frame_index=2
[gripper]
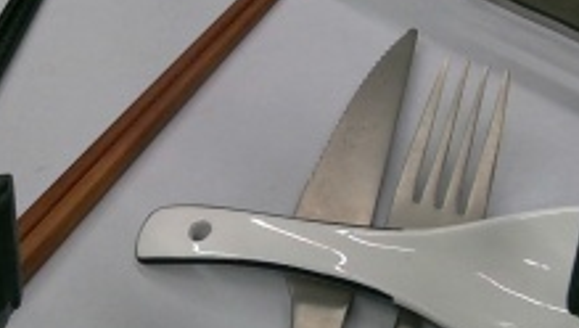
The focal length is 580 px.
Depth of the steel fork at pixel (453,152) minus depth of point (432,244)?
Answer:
1.4 inches.
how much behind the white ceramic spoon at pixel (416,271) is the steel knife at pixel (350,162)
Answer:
1.3 inches.
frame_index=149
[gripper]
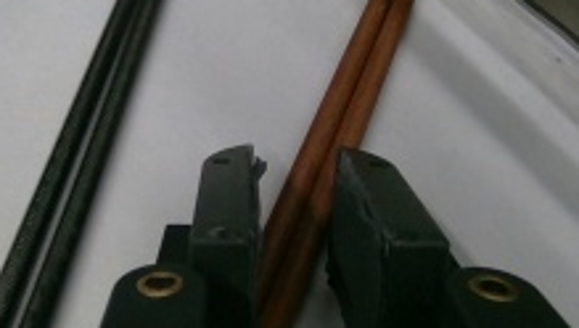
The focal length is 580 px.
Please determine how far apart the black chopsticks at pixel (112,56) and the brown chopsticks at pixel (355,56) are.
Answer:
2.1 inches.
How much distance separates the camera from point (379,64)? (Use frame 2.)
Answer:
7.5 inches.
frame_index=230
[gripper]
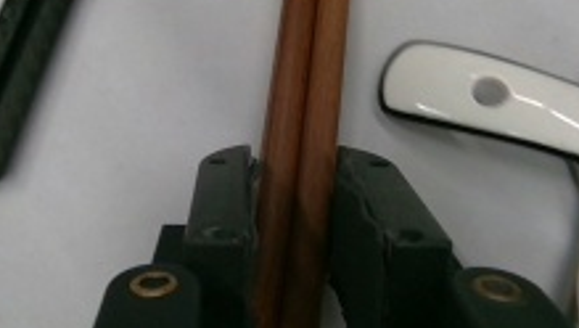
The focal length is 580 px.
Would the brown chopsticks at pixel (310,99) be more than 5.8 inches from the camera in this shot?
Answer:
No.
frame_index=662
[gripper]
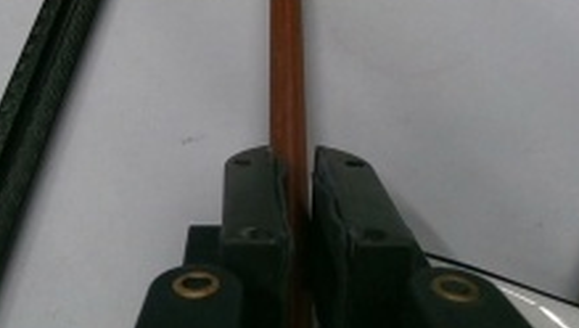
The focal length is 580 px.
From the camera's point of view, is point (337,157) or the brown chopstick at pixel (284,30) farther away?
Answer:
The brown chopstick at pixel (284,30).
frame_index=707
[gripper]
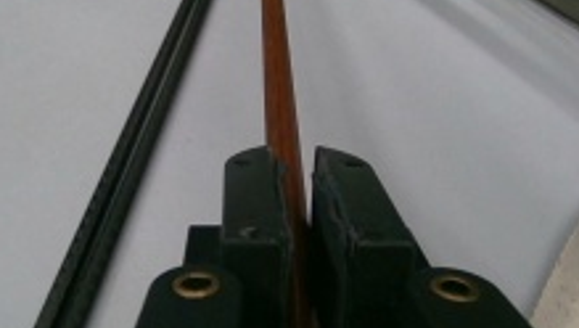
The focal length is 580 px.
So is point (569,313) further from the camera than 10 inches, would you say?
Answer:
No.
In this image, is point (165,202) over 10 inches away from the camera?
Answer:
No.
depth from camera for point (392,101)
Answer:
7.7 inches.
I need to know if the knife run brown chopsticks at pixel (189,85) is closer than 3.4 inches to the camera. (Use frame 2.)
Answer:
No.
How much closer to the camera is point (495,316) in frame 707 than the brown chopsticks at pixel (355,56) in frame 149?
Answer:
2.5 inches.
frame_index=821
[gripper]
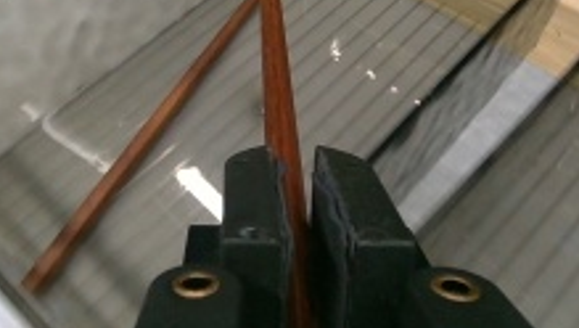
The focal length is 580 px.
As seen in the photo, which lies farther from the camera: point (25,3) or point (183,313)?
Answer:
Point (25,3).
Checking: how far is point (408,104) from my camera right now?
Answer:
10.6 inches.
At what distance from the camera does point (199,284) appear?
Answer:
2.7 inches.
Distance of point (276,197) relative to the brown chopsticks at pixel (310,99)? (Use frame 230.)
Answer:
0.7 inches.
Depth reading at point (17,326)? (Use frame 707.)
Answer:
6.3 inches.
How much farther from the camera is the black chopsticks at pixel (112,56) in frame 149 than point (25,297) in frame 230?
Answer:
0.9 inches.
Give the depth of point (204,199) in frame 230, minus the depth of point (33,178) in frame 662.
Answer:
-1.6 inches.
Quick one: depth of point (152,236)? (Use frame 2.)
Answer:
5.9 inches.
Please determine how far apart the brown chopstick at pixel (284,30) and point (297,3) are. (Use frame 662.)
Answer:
0.3 inches.
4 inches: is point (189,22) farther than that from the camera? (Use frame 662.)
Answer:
Yes.
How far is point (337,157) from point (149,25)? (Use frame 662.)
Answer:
2.5 inches.
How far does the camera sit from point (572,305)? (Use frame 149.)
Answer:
4.4 inches.
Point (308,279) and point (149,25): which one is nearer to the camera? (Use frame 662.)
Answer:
Point (308,279).
